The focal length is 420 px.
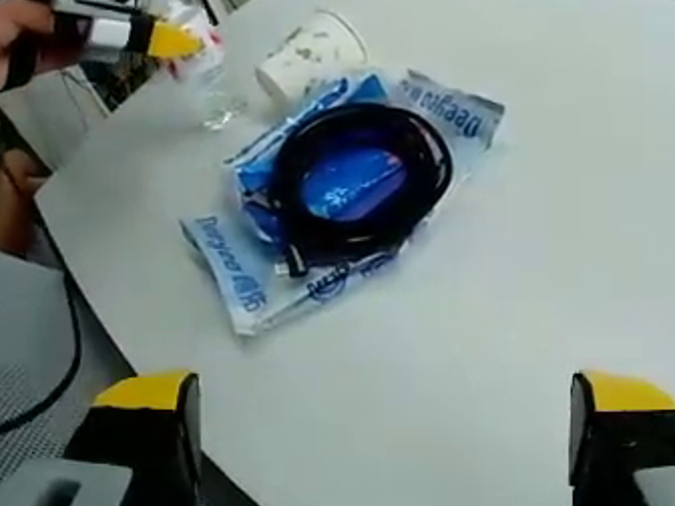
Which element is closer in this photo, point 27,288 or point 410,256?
point 410,256

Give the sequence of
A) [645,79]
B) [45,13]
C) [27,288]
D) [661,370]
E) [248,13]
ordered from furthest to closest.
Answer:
[248,13]
[27,288]
[645,79]
[45,13]
[661,370]

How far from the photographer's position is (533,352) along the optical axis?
187 millimetres

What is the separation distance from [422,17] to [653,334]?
1.253ft

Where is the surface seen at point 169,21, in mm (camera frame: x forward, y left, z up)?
(293, 144, 184)

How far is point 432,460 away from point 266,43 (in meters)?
0.48

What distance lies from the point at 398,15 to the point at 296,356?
0.38m

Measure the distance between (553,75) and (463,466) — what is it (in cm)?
28.9

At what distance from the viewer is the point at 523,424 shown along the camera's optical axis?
17.0 centimetres

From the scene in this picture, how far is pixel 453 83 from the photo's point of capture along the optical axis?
0.32 m

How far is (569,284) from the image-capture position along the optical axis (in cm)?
19.7

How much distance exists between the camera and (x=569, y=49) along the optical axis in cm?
29.6

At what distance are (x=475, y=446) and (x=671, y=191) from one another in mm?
188

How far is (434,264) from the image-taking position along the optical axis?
233 mm

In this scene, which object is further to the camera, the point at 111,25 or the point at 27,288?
the point at 27,288

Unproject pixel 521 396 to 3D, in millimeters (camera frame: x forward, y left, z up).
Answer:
(178, -83, -70)

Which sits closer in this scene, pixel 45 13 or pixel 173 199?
pixel 45 13

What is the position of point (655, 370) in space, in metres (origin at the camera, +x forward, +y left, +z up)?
(0.155, -0.148, -0.063)

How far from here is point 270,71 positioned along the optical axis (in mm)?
319

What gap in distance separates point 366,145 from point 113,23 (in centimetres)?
21.3

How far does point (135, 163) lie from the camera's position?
0.41m

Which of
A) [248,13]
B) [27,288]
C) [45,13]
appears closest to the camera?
[45,13]

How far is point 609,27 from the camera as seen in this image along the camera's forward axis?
29.7cm
